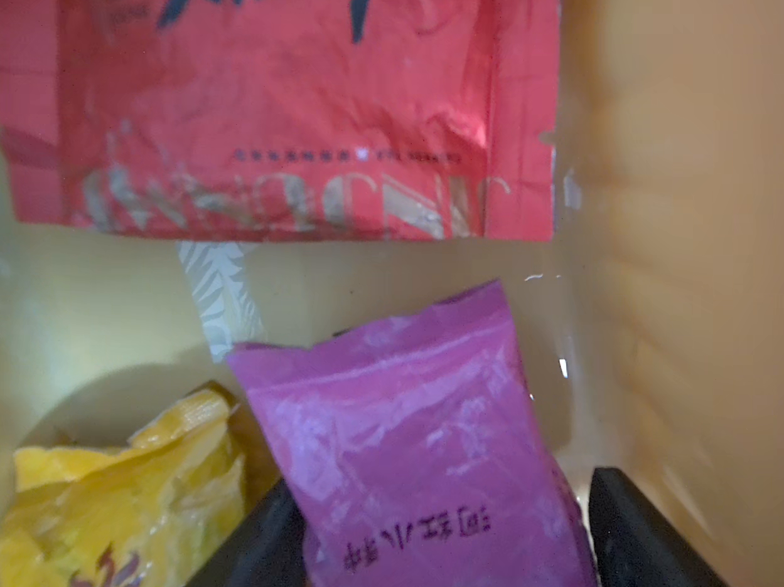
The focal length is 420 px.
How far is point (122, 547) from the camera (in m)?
0.085
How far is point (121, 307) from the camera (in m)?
0.101
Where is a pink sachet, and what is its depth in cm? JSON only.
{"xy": [445, 535], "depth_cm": 7.4}
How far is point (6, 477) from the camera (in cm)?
9.4
